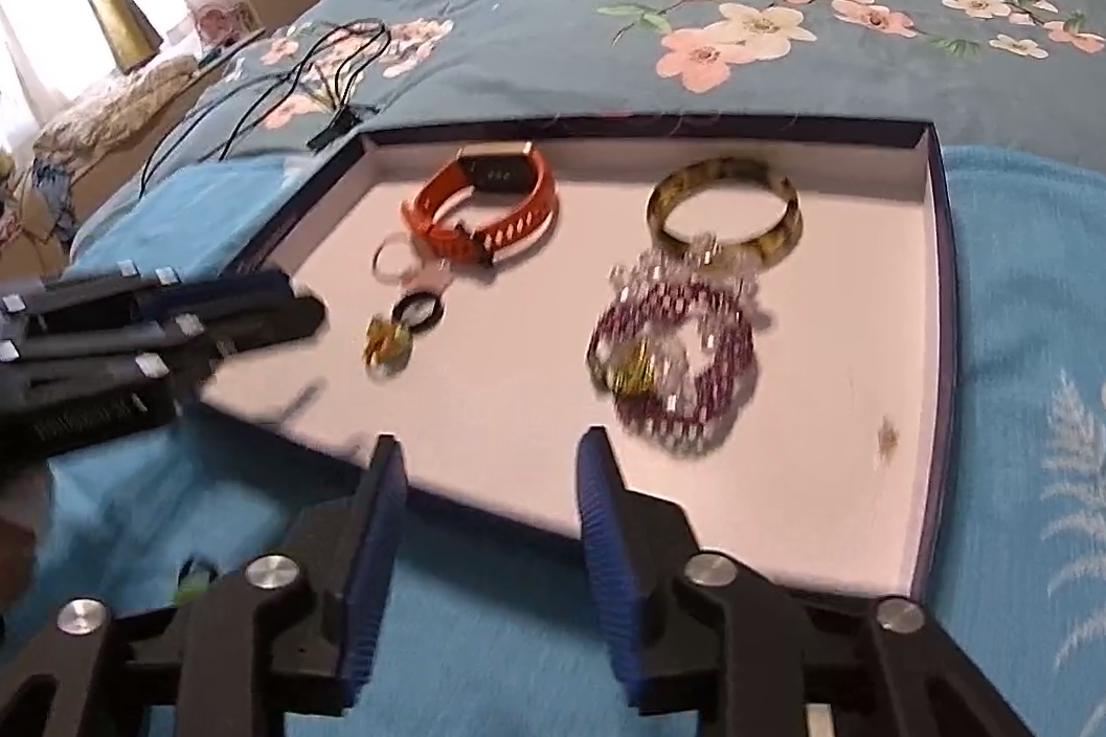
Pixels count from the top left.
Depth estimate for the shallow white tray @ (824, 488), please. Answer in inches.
6.0 inches

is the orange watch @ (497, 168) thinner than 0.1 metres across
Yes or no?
yes

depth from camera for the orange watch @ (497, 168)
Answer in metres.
0.299 metres

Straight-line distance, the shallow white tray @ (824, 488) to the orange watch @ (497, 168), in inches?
8.0 inches

